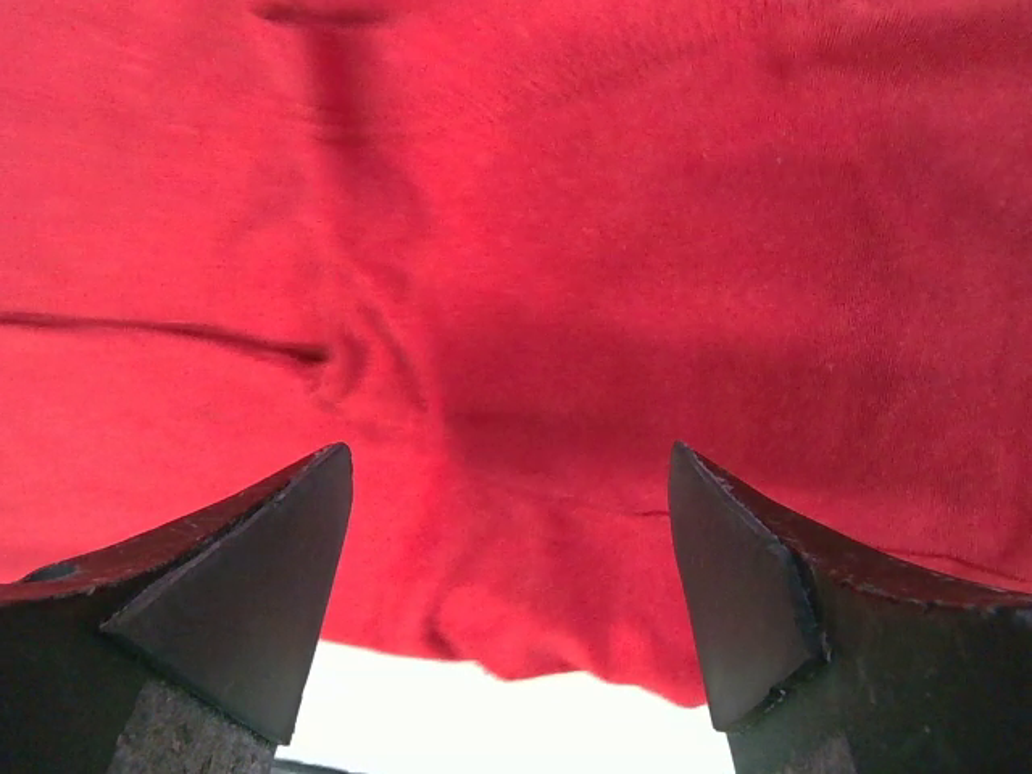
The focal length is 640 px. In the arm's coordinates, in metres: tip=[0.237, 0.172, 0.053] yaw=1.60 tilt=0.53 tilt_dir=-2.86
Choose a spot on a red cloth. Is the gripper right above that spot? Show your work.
Red cloth: pixel (503, 245)
Spot straight below the gripper: (532, 398)
Error right in the image ≈ -0.008 m
Error up in the image ≈ 0.044 m
Image right, in the arm's axes = (cos(yaw), sin(yaw)) = (cos(1.60), sin(1.60)) = (-0.029, 1.000)
Image up, in the arm's axes = (-sin(yaw), cos(yaw)) = (-1.000, -0.029)
Move = error right * image right + error up * image up = -0.008 * (-0.029, 1.000) + 0.044 * (-1.000, -0.029) = (-0.044, -0.009) m
New position = tip + move = (0.237, 0.172) + (-0.044, -0.009) = (0.193, 0.163) m
Length of the move = sqrt((-0.044)^2 + (-0.009)^2) = 0.045 m
Lined up (within 0.02 m)? 0.045 >= 0.02, so no
